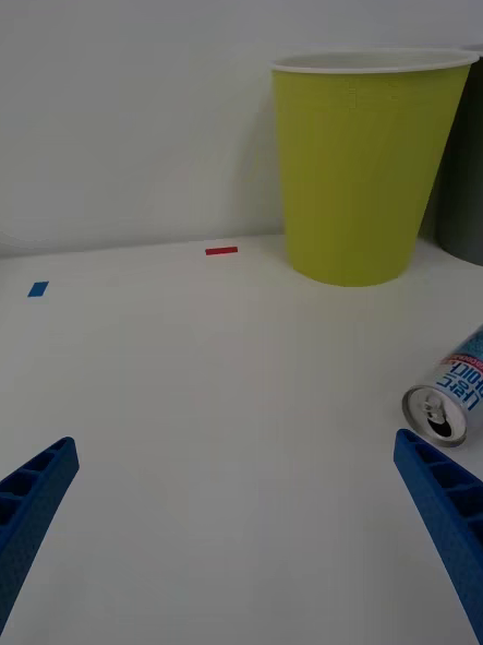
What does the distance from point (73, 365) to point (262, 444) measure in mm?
210

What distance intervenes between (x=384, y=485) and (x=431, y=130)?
329 millimetres

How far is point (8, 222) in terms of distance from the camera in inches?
23.93

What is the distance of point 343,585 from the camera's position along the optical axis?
9.45 inches

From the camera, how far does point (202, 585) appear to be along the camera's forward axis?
24.4cm

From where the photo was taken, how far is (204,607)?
0.235 metres

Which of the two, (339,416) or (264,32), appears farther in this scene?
(264,32)

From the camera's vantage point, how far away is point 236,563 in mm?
253

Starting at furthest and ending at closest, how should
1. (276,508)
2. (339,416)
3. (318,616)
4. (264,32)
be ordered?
(264,32)
(339,416)
(276,508)
(318,616)

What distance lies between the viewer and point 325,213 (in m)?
0.464

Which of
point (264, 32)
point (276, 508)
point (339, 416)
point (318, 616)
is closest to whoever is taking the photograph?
point (318, 616)

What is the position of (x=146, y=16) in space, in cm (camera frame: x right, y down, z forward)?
(-10.8, -34.9, 48.6)

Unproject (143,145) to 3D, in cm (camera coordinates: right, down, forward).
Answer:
(-12.9, -23.3, 56.3)

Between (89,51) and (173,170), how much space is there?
164mm

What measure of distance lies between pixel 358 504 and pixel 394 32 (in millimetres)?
536

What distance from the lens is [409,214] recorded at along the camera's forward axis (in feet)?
1.532

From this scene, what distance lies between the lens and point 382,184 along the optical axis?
1.412 ft

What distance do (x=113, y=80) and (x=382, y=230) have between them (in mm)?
369

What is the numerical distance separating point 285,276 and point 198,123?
0.228 meters

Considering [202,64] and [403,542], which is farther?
[202,64]

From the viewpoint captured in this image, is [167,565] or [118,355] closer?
[167,565]

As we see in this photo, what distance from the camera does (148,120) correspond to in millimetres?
547

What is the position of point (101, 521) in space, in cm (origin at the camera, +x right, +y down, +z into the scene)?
(-9.2, 13.1, 28.0)
